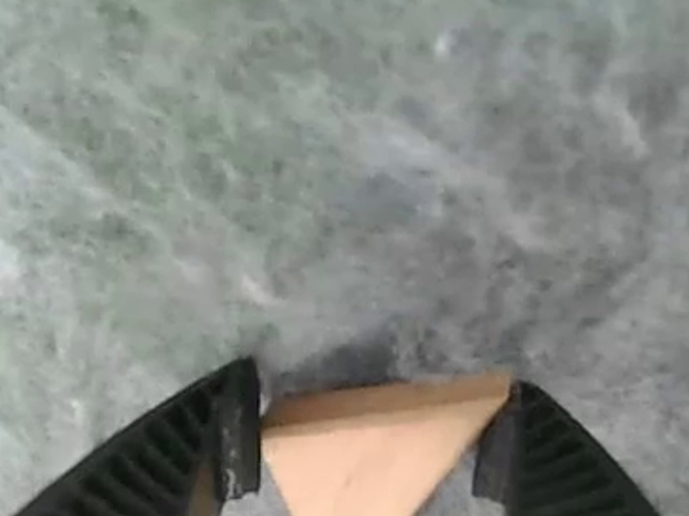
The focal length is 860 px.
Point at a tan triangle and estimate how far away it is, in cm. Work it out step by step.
Position in the image: (367, 477)
Edges: (307, 395), (428, 496)
Apparent span = √((428 - 307)² + (496 - 395)²) = 158 px
Physical span ≈ 2.2 cm
Distance = focal length · physical span / apparent span = 860 · 2.2 / 158 = 12.0 cm
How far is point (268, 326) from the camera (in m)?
0.121
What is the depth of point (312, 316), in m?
0.120
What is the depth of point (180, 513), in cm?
9.6
